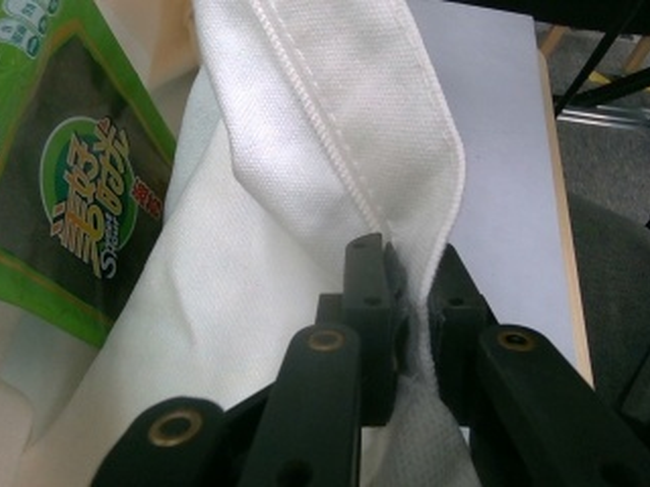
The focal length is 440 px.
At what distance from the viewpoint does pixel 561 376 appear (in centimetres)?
6.0

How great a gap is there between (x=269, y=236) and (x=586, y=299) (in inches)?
10.14

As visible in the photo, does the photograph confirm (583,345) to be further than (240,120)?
Yes

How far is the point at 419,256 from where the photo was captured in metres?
0.09

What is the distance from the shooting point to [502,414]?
0.06 meters

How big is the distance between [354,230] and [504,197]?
17.1 centimetres

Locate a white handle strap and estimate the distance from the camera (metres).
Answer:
(330, 112), 0.131 metres

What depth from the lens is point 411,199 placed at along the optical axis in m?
0.11

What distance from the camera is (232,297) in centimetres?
19.7

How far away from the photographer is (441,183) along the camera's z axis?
101mm

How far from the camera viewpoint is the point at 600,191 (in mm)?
1095

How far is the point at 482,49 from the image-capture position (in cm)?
32.8

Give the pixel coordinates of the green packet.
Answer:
(35, 173)

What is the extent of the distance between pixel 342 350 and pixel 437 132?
59 mm

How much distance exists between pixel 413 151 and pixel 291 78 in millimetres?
49

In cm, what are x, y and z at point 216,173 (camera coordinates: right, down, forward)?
(-5.1, -3.3, 21.3)

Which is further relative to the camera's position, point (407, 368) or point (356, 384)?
point (407, 368)

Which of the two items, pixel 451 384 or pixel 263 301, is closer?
pixel 451 384

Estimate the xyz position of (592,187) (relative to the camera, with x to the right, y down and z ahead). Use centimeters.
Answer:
(69.6, -14.6, 109.9)
